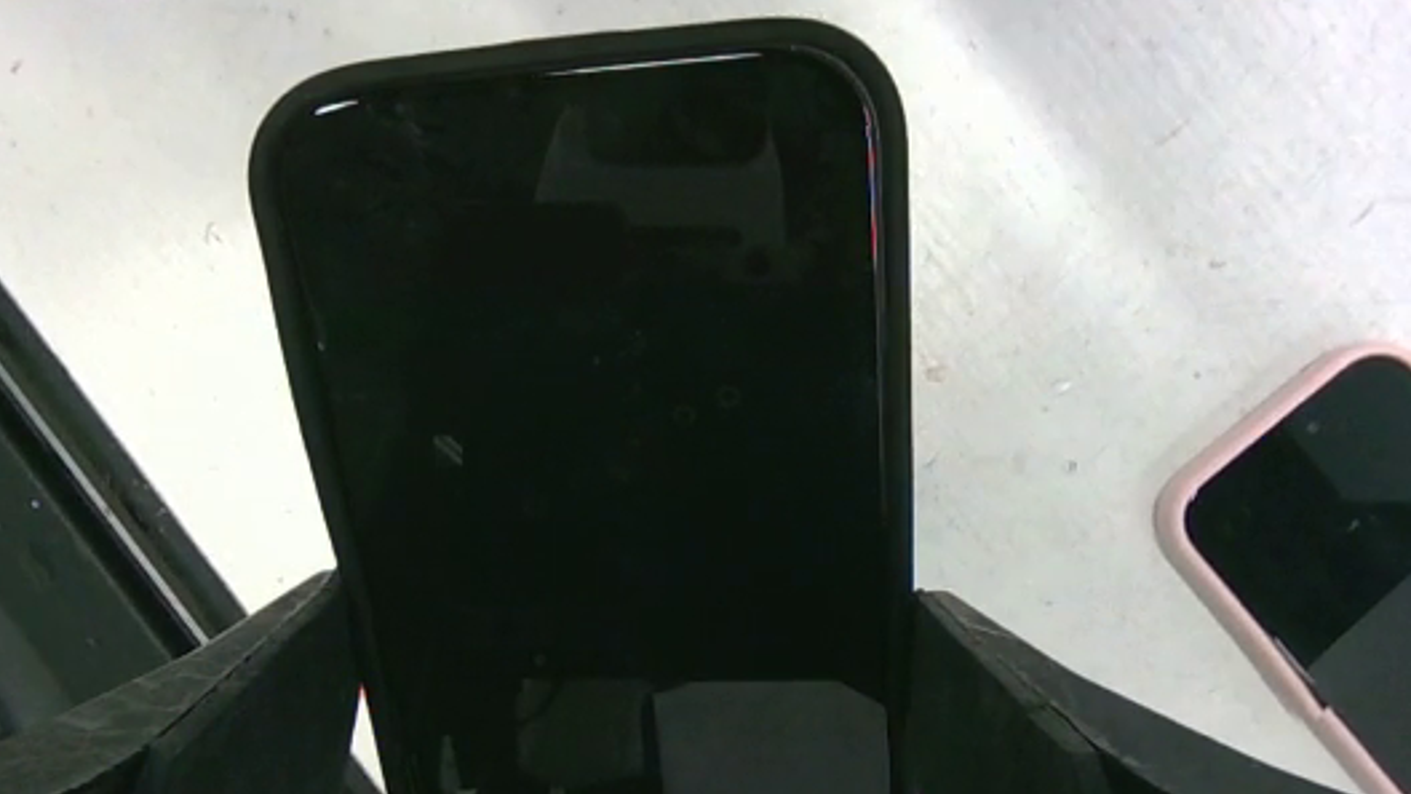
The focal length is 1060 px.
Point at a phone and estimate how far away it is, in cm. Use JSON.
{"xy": [589, 276], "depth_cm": 12.6}
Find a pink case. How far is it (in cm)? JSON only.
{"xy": [1171, 506], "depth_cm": 26.7}
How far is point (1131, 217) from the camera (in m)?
0.271
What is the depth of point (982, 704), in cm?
11.1
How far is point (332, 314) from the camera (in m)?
0.127
